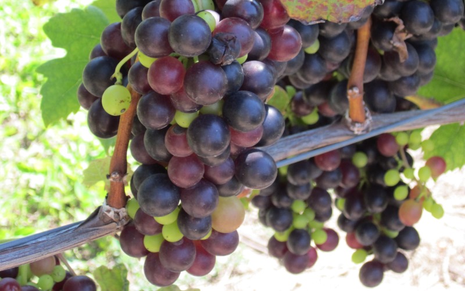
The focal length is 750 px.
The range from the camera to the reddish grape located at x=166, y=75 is 27.2 centimetres.
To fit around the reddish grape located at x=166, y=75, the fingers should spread 1.4 centimetres.
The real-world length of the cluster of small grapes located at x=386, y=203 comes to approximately 9.8 centimetres.
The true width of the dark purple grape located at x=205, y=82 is 1.6 centimetres.
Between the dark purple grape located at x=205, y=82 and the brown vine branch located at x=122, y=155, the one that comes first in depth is the dark purple grape.
